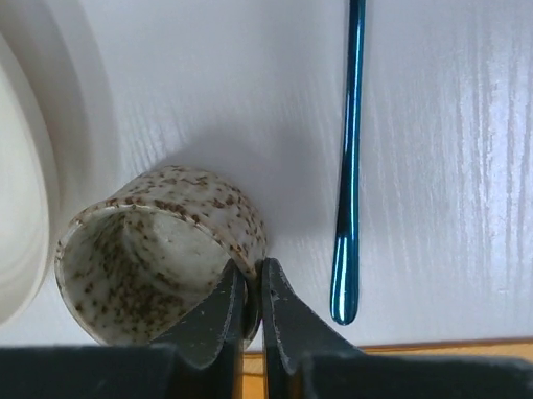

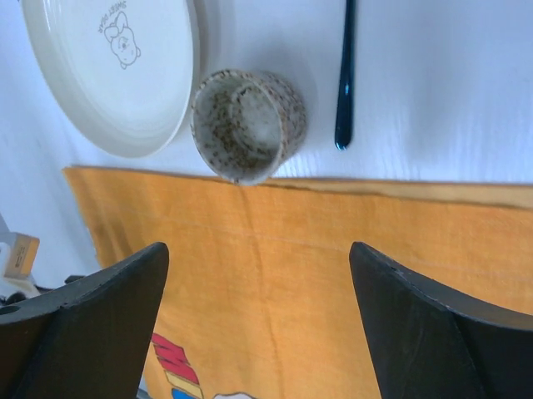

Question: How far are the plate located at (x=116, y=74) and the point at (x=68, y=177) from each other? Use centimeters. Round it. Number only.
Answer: 18

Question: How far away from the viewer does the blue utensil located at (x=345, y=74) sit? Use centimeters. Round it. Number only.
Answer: 20

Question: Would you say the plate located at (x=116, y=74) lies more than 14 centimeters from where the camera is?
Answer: yes

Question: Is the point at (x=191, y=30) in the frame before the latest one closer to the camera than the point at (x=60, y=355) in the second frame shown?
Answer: no

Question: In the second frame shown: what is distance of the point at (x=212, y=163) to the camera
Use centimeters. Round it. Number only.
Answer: 23

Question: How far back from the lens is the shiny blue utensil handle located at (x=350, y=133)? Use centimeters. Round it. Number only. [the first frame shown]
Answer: 14

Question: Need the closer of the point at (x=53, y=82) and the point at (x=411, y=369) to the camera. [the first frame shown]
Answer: point at (x=411, y=369)

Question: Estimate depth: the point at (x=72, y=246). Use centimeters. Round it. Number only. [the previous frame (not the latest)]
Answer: 14

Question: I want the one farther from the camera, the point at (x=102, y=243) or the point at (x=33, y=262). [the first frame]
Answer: point at (x=33, y=262)

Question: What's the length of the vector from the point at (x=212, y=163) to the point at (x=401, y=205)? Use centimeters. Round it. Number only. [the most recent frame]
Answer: 13

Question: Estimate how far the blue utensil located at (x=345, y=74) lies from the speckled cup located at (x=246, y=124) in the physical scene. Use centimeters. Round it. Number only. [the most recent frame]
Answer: 8

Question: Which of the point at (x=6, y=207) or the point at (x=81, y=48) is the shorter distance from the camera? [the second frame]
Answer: point at (x=81, y=48)

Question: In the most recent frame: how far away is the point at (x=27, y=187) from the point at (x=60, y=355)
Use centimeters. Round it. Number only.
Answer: 52

